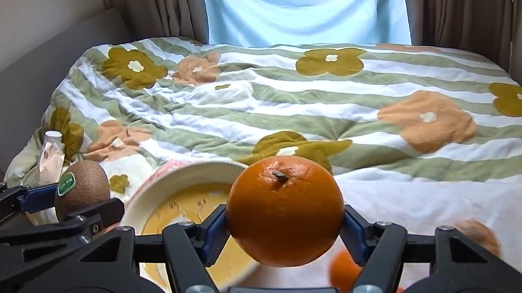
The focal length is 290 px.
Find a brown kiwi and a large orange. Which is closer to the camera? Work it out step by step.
Brown kiwi: pixel (90, 189), depth: about 16.4 cm
Large orange: pixel (284, 206), depth: about 11.3 cm
Compare the depths: 11.3 < 16.4
Closer: large orange
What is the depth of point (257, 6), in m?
1.457
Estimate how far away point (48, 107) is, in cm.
87.8
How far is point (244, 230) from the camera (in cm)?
11.7
